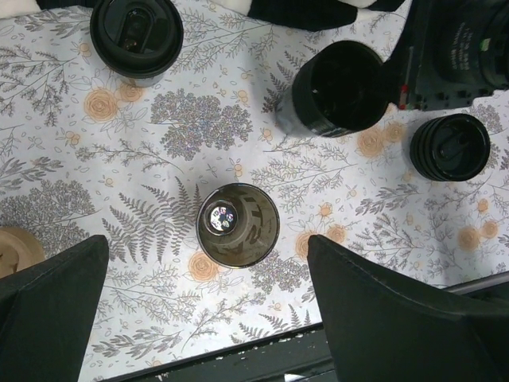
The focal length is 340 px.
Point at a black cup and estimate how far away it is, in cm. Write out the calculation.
Location: (137, 25)
Endpoints: (93, 43), (182, 43)
Apparent span = 182 - 93 = 89 px
Real span ~ 8.3 cm
Distance = focal length * real span / apparent span = 340 * 8.3 / 89 = 31.7 cm
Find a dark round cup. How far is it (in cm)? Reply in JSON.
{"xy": [450, 139], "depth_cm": 46.3}
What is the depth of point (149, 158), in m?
0.428
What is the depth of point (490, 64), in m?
0.210
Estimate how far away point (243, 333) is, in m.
0.455
